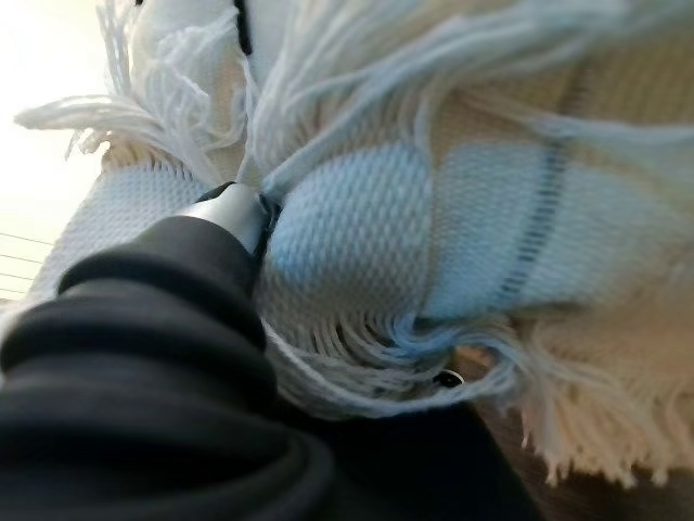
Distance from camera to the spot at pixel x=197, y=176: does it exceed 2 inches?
yes
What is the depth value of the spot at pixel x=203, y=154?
4.4 inches
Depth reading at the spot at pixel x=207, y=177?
4.4 inches
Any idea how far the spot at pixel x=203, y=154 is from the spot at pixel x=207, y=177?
0.3 inches
